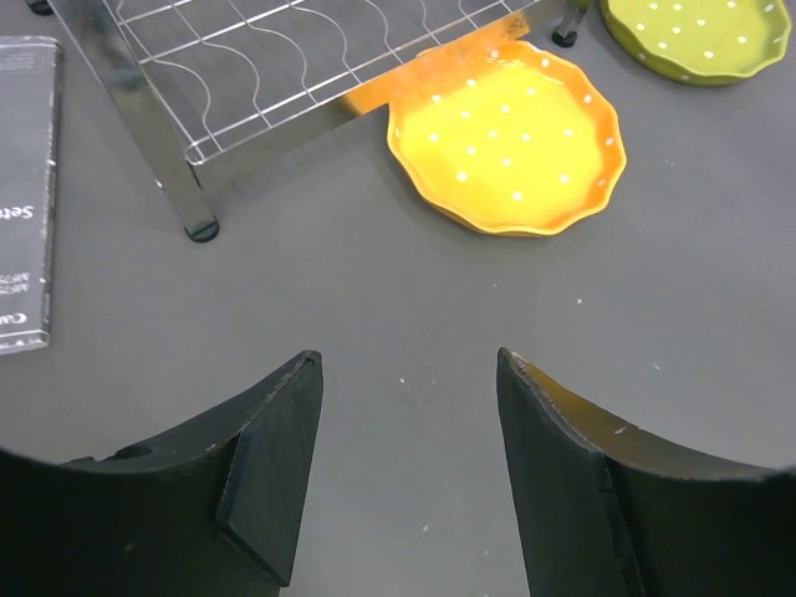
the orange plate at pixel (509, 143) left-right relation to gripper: Right
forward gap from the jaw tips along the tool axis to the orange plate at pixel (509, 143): 27.6 centimeters
